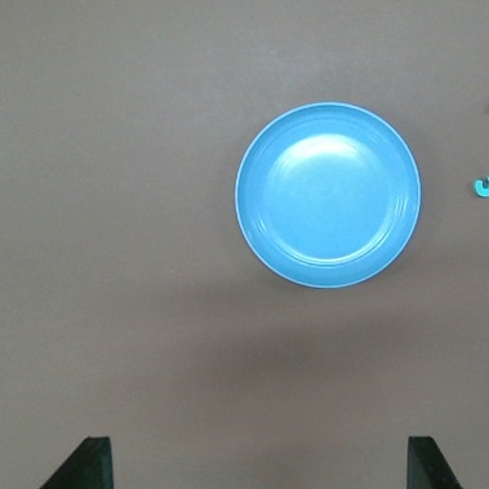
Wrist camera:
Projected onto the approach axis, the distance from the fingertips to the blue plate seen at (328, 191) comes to 39 cm.
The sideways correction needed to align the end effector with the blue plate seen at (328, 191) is 5 cm to the right.
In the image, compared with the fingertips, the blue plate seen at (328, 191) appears higher.
